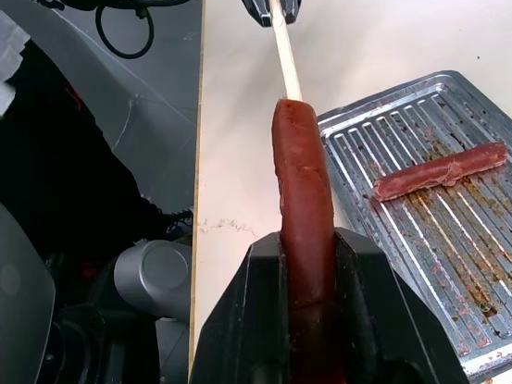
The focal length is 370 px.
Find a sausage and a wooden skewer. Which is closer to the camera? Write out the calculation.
Sausage: pixel (443, 171), depth ~ 24.2 cm
Wooden skewer: pixel (279, 21), depth ~ 13.1 cm
Compare the depths: 13.1 < 24.2
Answer: wooden skewer
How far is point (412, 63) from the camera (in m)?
0.336
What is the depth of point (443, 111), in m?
0.290
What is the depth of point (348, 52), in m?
0.371
